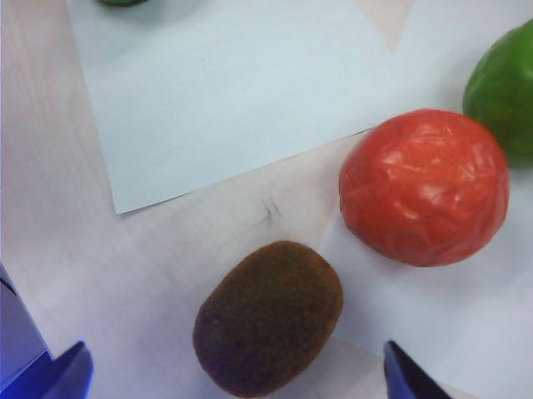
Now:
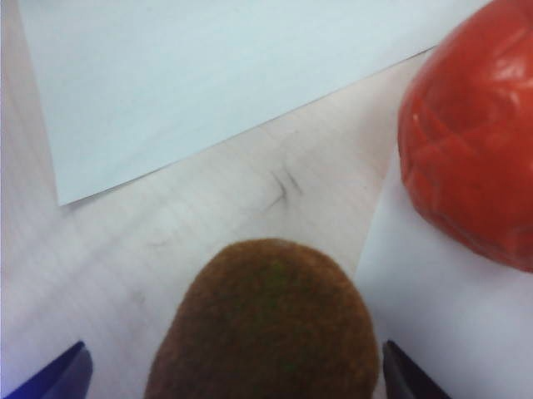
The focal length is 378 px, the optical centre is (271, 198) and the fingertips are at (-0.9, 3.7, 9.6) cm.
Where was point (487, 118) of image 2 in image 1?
[377, 180]
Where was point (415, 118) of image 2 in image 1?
[347, 176]
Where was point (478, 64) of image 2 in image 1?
[374, 153]
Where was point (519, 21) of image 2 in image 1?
[393, 135]
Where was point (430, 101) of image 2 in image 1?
[353, 169]
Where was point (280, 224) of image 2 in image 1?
[265, 234]
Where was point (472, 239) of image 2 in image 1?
[372, 241]
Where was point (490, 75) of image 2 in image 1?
[379, 159]
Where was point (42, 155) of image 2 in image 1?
[102, 178]
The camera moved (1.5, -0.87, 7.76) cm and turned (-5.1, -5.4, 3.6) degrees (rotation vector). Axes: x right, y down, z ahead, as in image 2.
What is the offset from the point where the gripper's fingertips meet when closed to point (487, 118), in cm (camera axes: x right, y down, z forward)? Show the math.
Match in image 1: (377, 180)
Lens distortion: small
With the camera's turn undone = (377, 180) rotated by (5.1, 5.4, -3.6) degrees = (415, 137)
Disparity in x = 415 - 487 = -72 px
Pixels from centre = 415 - 271 = 144 px
Depth = (focal length · move right - pixels from centre · move ahead) / disparity = (378 · 1.5 - 144 · 7.76) / (-72) = (567 - 1117.44) / (-72) = -550.44 / (-72) = 7.6 cm
Right of the camera = (x - centre x) · depth / focal length = (487 - 271) · 7.6 / 378 = 4.3 cm
Down from the camera = (y - centre y) · depth / focal length = (118 - 198) · 7.6 / 378 = -1.6 cm
Offset = (right, down, depth) - fingertips = (4.3, -1.6, 7.6) - (-0.9, 3.7, 9.6) = (5.2, -5.3, -2.0) cm
Is that point where the fingertips would close? no
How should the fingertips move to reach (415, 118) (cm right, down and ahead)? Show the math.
Match in image 1: (347, 176)
Lens distortion: small
With the camera's turn undone = (347, 176) rotated by (5.1, 5.4, -3.6) degrees = (383, 135)
Disparity in x = 383 - 415 = -32 px
Pixels from centre = 383 - 271 = 112 px
Depth = (focal length · move right - pixels from centre · move ahead) / disparity = (378 · 1.5 - 112 · 7.76) / (-32) = (567 - 869.12) / (-32) = -302.12 / (-32) = 9.4 cm
Right of the camera = (x - centre x) · depth / focal length = (415 - 271) · 9.4 / 378 = 3.6 cm
Down from the camera = (y - centre y) · depth / focal length = (118 - 198) · 9.4 / 378 = -2.0 cm
Offset = (right, down, depth) - fingertips = (3.6, -2.0, 9.4) - (-0.9, 3.7, 9.6) = (4.5, -5.7, -0.2) cm
Is that point where the fingertips would close? no
